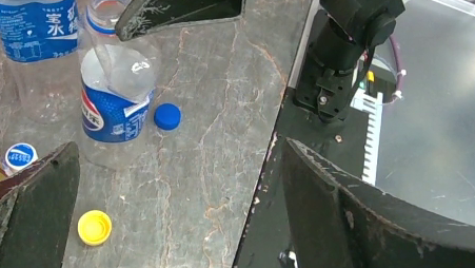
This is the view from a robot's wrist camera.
The blue cap at [169, 114] lies, in relation to the yellow cap at [93, 224], on the right side of it in the image.
Looking at the image, the yellow cap at [93, 224] is positioned relative to the blue cap at [169, 114] in this vertical direction: down.
